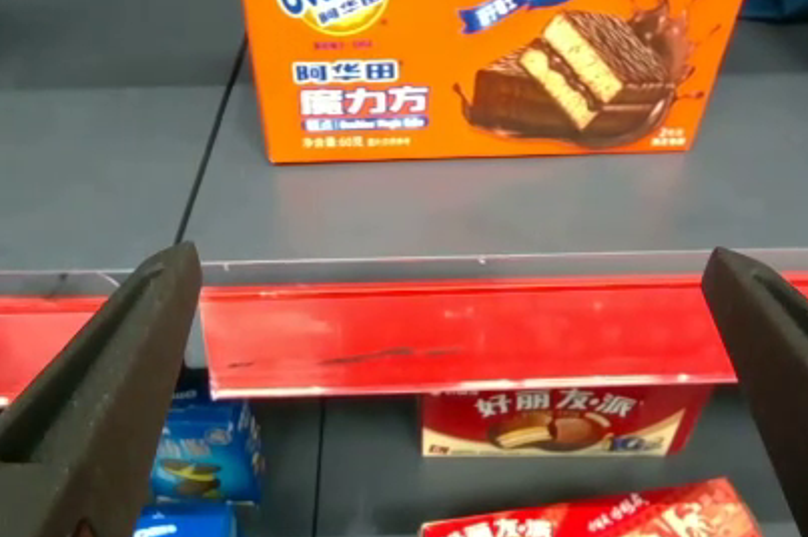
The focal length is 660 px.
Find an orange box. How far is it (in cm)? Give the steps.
Pixel: (484, 37)
Edge pixels: (249, 45), (726, 45)
Size in the image = 726 - 249 = 477 px
Real size ~ 16.8 cm
Distance from the camera = focal length * real size / size in the image = 660 * 16.8 / 477 = 23.2 cm
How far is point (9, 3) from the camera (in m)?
0.39
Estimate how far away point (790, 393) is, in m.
0.10
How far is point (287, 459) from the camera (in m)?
0.61
